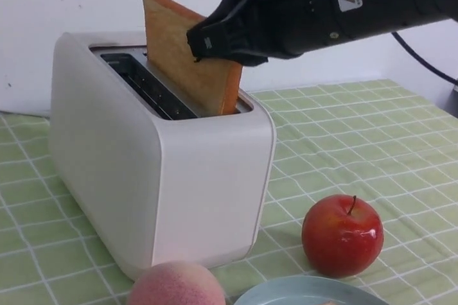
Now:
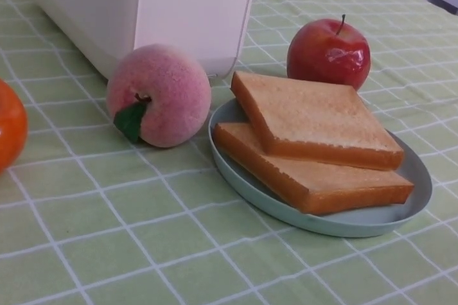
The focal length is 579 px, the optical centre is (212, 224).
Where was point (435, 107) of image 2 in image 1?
[452, 264]
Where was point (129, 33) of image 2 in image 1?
[148, 247]
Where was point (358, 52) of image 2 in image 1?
[370, 232]
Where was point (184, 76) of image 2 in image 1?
[197, 302]
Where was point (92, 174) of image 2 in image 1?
out of view
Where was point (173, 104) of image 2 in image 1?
out of view
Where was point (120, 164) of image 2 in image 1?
out of view
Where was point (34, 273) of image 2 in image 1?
out of view
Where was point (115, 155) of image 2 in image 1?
out of view
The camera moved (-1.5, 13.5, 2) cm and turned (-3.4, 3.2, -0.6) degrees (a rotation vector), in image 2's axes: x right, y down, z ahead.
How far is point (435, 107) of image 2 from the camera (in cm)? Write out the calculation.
Match in image 1: (452, 264)
Lens distortion: small
With the camera's turn undone = (452, 264) rotated by (3.4, -3.2, 0.6) degrees = (414, 231)
Parallax in y = 231 - 107 = 124 px
Pixels from centre = 231 - 224 = 7 px
Depth = (focal length * move down - pixels from centre * move ahead) / parallax = (579 * 13.5 - 7 * 2) / 124 = (7816.5 - 14) / 124 = 7802.5 / 124 = 62.9 cm
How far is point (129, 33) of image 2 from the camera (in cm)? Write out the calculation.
Match in image 1: (148, 247)
Lens distortion: small
With the camera's turn undone = (148, 247) rotated by (3.4, -3.2, 0.6) degrees = (115, 212)
Parallax in y = 212 - 33 = 179 px
Pixels from centre = 212 - 224 = -12 px
Depth = (focal length * move down - pixels from centre * move ahead) / parallax = (579 * 13.5 - (-12) * 2) / 179 = (7816.5 - (-24)) / 179 = 7840.5 / 179 = 43.8 cm
